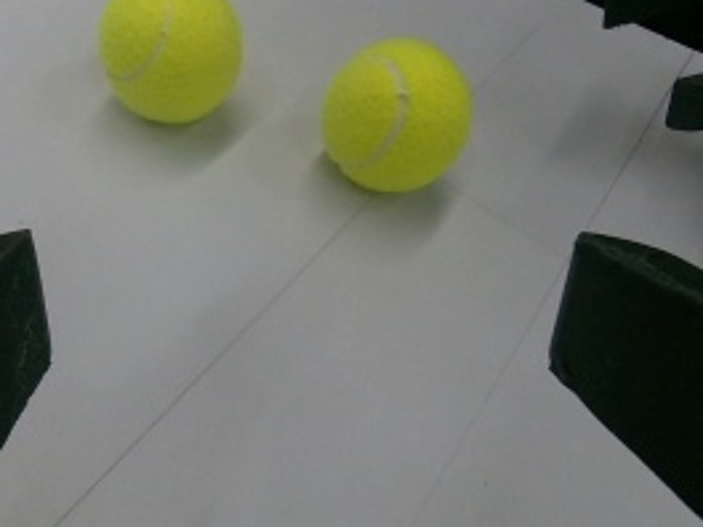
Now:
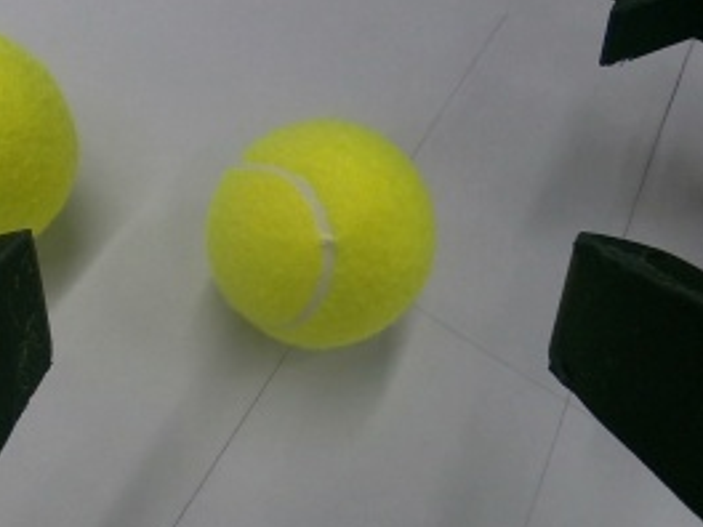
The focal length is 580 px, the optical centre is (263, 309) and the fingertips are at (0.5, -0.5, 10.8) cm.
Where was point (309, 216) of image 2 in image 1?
[391, 80]
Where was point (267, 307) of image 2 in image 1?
[358, 143]
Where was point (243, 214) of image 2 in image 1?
[350, 83]
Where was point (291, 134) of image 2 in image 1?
[382, 42]
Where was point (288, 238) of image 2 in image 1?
[377, 92]
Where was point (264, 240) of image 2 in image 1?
[361, 96]
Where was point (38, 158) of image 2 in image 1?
[225, 49]
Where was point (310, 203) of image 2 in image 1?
[392, 73]
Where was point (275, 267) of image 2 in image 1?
[368, 112]
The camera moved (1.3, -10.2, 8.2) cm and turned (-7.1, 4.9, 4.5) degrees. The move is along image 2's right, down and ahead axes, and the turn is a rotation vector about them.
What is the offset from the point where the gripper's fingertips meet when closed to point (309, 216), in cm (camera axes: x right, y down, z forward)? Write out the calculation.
Match in image 1: (391, 80)
Lens distortion: small
With the camera's turn undone = (391, 80) rotated by (7.1, -4.9, -4.5) degrees = (324, -12)
Disparity in y = -12 − 216 = -228 px
Pixels from centre = -12 − 309 = -321 px
Depth = (focal length × move down − pixels from centre × move ahead) / disparity = (580 × (-10.2) − (-321) × 8.2) / (-228) = (-5916 − (-2632.2)) / (-228) = -3283.8 / (-228) = 14.4 cm
Right of the camera = (x − centre x) × depth / focal length = (309 − 263) × 14.4 / 580 = 1.1 cm
Down from the camera = (y − centre y) × depth / focal length = (216 − 309) × 14.4 / 580 = -2.3 cm
Offset = (right, down, depth) − fingertips = (1.1, -2.3, 14.4) − (0.5, -0.5, 10.8) = (0.6, -1.8, 3.6) cm
Between the fingers? no
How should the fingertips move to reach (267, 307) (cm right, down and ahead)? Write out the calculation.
Match in image 1: (358, 143)
Lens distortion: small
With the camera's turn undone = (358, 143) rotated by (7.1, -4.9, -4.5) degrees = (294, 59)
Disparity in y = 59 − 307 = -248 px
Pixels from centre = 59 − 309 = -250 px
Depth = (focal length × move down − pixels from centre × move ahead) / disparity = (580 × (-10.2) − (-250) × 8.2) / (-248) = (-5916 − (-2050)) / (-248) = -3866 / (-248) = 15.6 cm
Right of the camera = (x − centre x) × depth / focal length = (267 − 263) × 15.6 / 580 = 0.1 cm
Down from the camera = (y − centre y) × depth / focal length = (307 − 309) × 15.6 / 580 = -0.1 cm
Offset = (right, down, depth) − fingertips = (0.1, -0.1, 15.6) − (0.5, -0.5, 10.8) = (-0.4, 0.4, 4.8) cm
Between the fingers? no
